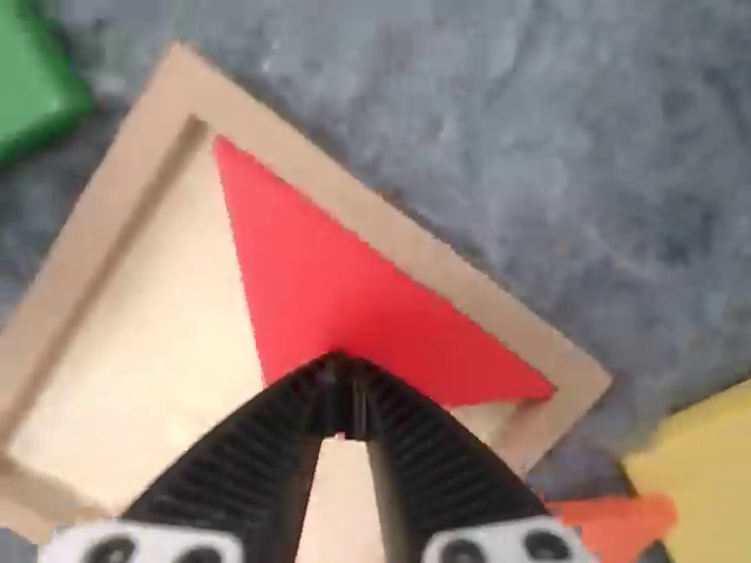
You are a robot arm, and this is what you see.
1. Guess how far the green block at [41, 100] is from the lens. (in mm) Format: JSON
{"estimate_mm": 107}
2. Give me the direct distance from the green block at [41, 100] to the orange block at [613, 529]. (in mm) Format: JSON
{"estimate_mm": 164}
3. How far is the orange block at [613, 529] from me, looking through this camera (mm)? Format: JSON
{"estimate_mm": 135}
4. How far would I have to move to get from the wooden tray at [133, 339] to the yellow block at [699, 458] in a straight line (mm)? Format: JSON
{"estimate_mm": 141}
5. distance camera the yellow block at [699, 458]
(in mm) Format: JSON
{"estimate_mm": 133}
